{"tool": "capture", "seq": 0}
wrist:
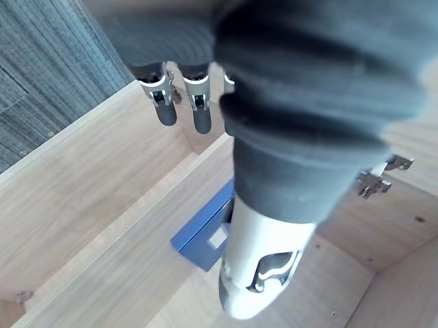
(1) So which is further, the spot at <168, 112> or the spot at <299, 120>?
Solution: the spot at <168, 112>
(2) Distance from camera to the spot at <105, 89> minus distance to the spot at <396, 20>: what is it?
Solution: 60.9 centimetres
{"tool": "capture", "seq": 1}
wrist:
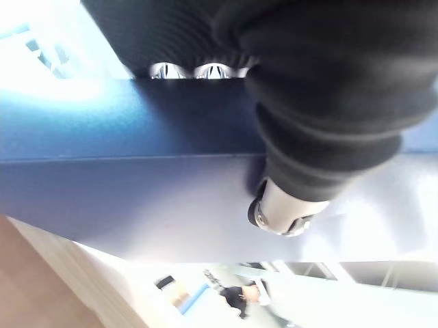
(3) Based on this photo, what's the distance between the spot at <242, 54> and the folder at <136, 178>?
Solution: 6.6 centimetres
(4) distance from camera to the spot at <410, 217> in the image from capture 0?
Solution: 34.0 centimetres
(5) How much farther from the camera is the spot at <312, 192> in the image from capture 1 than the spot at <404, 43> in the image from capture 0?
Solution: 3.6 centimetres
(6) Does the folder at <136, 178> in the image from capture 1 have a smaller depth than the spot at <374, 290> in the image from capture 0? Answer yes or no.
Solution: yes
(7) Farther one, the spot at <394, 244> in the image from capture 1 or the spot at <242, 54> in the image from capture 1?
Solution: the spot at <394, 244> in the image from capture 1
